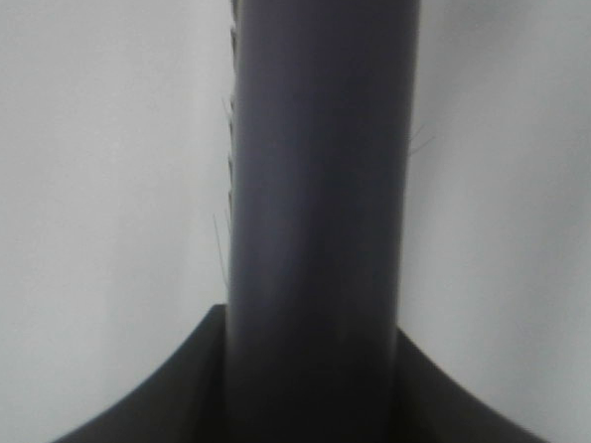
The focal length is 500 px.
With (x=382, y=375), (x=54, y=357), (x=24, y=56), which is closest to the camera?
(x=382, y=375)

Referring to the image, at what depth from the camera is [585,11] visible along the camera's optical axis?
0.710ft

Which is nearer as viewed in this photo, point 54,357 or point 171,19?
point 171,19

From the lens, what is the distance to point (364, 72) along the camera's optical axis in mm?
89

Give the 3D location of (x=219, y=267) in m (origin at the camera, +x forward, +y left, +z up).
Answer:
(0.235, 0.036, -0.022)

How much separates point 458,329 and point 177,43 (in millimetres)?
191

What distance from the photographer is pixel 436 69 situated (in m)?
0.218

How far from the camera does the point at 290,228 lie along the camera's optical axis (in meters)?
0.089

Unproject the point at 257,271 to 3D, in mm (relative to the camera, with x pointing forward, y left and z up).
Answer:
(92, 7, -9)

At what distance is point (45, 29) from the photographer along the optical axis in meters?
0.200

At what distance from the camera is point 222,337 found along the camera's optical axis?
0.099 meters

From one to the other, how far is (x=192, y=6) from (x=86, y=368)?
175 millimetres

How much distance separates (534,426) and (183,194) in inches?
8.89

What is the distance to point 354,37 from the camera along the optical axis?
88mm

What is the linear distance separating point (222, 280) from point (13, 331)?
3.94 inches

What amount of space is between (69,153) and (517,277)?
0.716ft

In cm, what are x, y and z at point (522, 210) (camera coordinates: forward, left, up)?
(24.0, -10.9, 0.6)

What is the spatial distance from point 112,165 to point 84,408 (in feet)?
0.407

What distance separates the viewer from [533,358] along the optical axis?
26.4cm

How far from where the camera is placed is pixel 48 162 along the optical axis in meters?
0.215

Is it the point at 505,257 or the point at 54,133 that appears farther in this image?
the point at 505,257

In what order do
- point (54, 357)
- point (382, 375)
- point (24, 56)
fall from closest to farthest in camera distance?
point (382, 375)
point (24, 56)
point (54, 357)

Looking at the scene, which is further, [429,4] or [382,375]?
[429,4]
